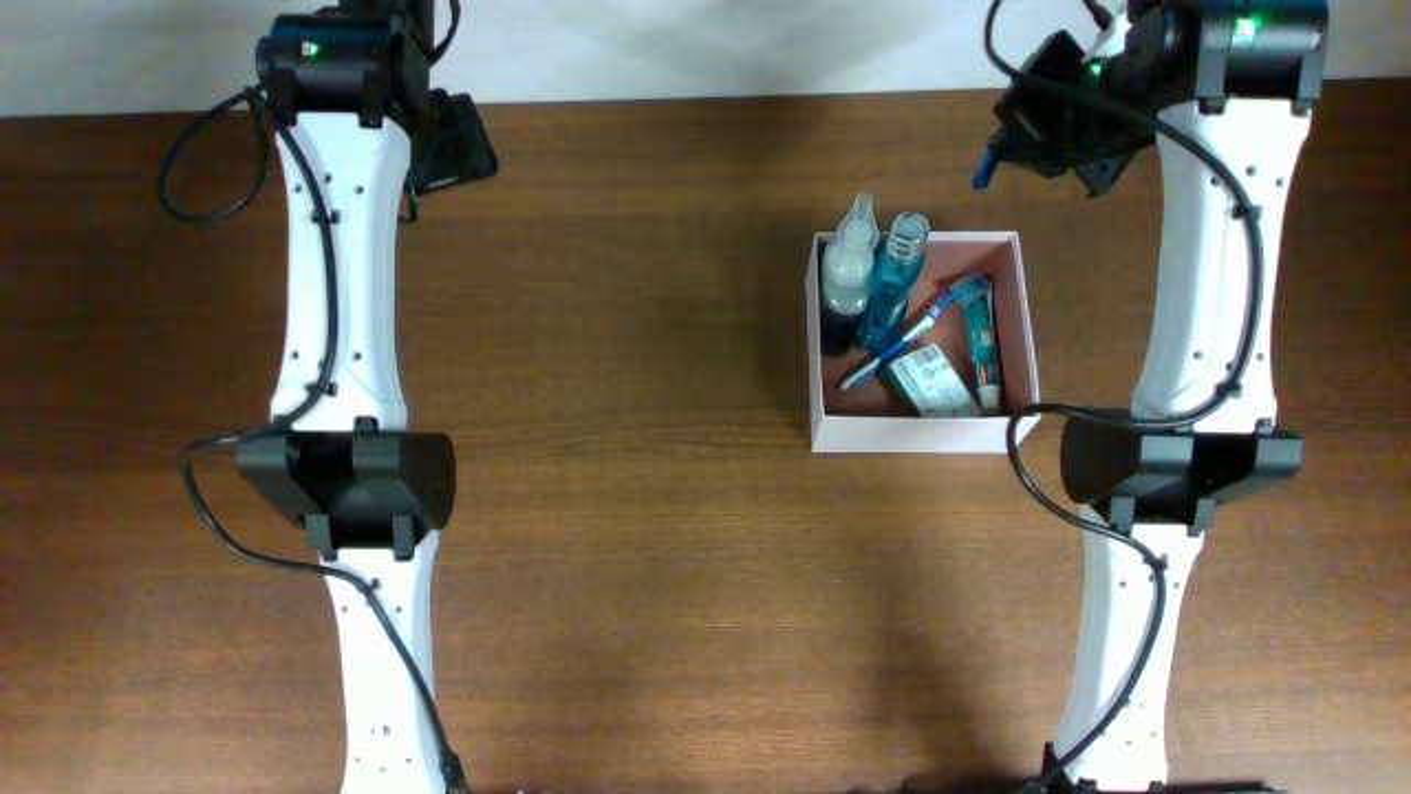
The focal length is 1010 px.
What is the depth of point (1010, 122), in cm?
70.4
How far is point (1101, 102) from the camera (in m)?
0.647
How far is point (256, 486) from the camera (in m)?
0.568
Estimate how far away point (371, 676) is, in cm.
64.4
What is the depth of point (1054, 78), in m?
0.693
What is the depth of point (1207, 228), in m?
0.542
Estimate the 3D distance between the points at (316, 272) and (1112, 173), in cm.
53.4
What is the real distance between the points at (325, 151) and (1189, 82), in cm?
47.1
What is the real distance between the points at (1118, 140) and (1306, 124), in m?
0.138
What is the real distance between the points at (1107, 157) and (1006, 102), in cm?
8.6
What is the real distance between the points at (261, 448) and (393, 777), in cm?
24.9
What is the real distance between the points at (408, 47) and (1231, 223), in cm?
46.8
